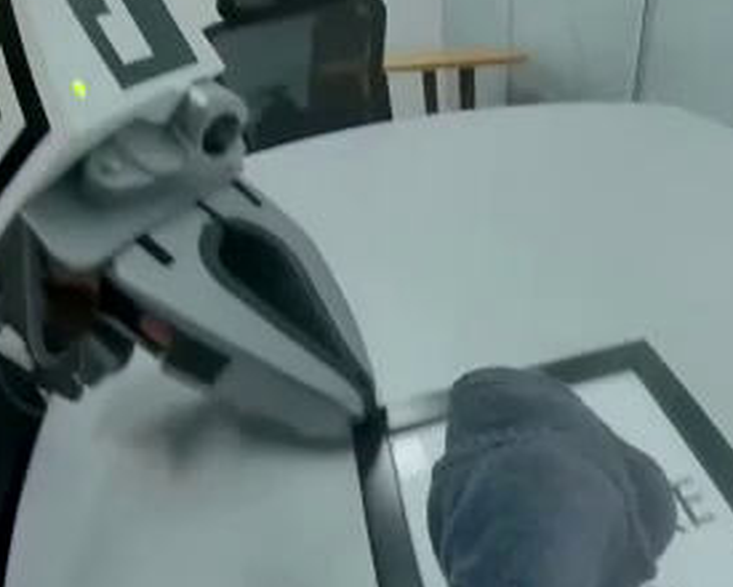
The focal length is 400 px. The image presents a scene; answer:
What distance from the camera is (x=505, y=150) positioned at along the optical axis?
0.49 meters

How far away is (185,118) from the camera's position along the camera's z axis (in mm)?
159

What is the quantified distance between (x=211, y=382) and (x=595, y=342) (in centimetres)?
18.3

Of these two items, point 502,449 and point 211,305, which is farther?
point 211,305

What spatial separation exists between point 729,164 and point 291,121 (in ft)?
3.63

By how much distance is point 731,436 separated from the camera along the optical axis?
4.97 inches

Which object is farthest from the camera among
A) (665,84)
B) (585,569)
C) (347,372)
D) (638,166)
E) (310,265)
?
(665,84)

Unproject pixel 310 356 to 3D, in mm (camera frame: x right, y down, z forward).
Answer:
(-22, 23, 159)

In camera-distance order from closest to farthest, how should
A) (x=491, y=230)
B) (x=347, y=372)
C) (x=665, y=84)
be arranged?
(x=347, y=372)
(x=491, y=230)
(x=665, y=84)

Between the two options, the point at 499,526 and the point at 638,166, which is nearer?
the point at 499,526

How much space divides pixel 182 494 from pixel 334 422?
85mm

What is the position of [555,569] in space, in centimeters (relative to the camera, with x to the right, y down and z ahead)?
(3.8, 5.8, 6.6)

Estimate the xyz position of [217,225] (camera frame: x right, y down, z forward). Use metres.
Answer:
(-0.059, -0.028, 0.170)

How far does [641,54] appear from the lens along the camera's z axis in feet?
4.42

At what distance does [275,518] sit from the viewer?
154mm

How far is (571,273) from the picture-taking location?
251 millimetres

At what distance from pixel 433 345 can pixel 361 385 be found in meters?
0.06

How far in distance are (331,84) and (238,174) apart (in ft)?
3.85

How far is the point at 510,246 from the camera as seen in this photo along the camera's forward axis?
29.0 centimetres

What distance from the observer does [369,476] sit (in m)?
0.16

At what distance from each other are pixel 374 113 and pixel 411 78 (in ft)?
6.72

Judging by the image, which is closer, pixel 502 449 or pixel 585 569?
pixel 585 569

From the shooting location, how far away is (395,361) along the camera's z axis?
0.21m
